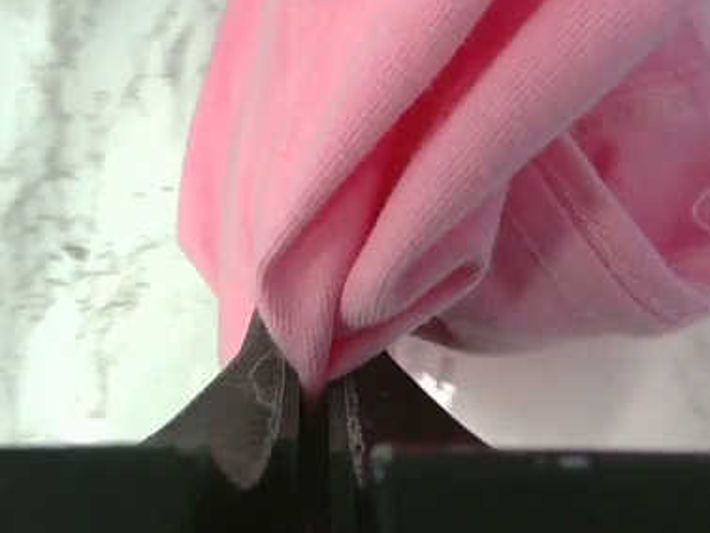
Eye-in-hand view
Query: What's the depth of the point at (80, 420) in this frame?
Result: Looks like 433 millimeters.
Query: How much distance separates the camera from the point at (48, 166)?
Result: Looks like 419 millimeters.
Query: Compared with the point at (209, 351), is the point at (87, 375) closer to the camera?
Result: no
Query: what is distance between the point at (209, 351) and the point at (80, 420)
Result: 133 millimeters
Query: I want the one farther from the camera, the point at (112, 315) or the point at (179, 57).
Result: Looks like the point at (112, 315).
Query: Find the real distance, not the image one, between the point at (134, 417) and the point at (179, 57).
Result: I'd say 192 millimeters.
